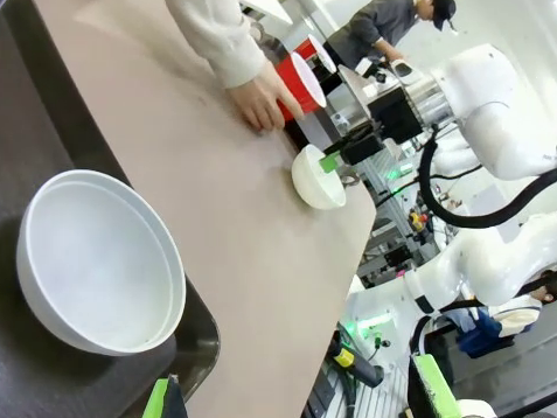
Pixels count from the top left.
**Question:** What depth would a depth sensor at the camera report for the bowl at pixel column 101, row 262, in centimeters?
**Answer:** ~26.3 centimetres

**Question:** Which is the far one, the spot at pixel column 101, row 75 or the spot at pixel column 130, row 288?
**Answer:** The spot at pixel column 101, row 75

**Question:** The spot at pixel column 250, row 192 or the spot at pixel column 447, row 288: which one is nearer the camera?
**Answer:** The spot at pixel column 250, row 192

**Question:** What is the distance between the camera and the spot at pixel column 188, row 272, in centimeters?
**Answer:** ~35.7 centimetres

**Question:** Compared with the spot at pixel column 144, row 216, is the spot at pixel column 243, row 140 farther from the camera?
**Answer:** Yes

**Question:** For the log: distance between the bowl at pixel column 101, row 262 and the spot at pixel column 101, row 75, in centimeters?
**Answer:** ~21.7 centimetres

